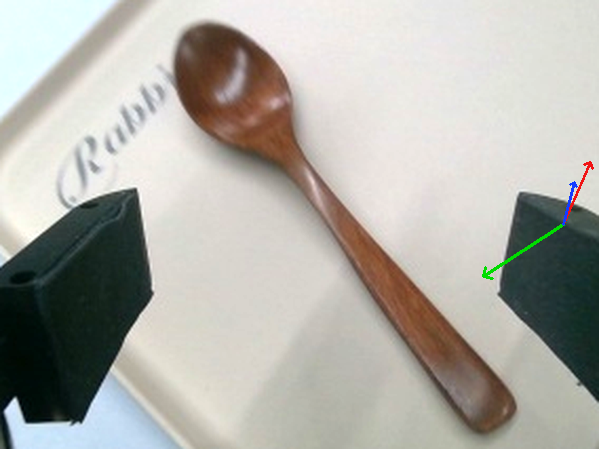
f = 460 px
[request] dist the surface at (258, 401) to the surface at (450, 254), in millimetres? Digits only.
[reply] 79
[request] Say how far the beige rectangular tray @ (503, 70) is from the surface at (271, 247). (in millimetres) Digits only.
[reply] 111
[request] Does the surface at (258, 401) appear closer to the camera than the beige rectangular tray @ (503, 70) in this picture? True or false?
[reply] true
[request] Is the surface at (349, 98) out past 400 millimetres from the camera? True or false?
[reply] false
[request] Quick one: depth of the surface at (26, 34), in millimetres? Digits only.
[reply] 257
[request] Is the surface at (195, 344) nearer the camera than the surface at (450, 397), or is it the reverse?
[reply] surface at (450, 397)
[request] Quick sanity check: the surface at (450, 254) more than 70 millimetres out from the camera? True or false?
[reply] true
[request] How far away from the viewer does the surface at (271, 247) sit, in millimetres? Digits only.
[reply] 167
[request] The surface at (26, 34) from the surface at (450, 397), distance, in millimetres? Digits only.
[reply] 283
